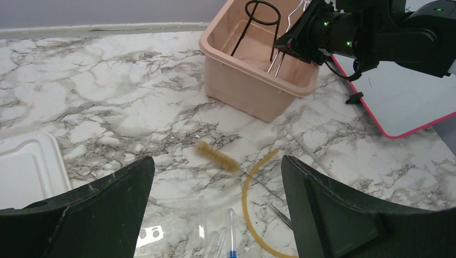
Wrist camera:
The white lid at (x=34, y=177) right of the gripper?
no
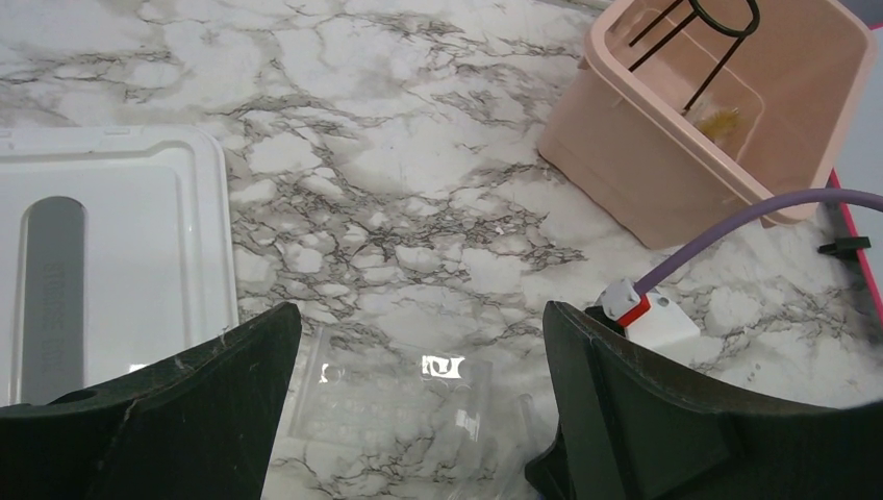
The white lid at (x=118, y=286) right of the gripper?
no
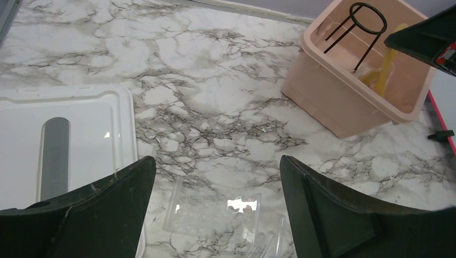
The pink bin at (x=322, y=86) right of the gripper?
yes
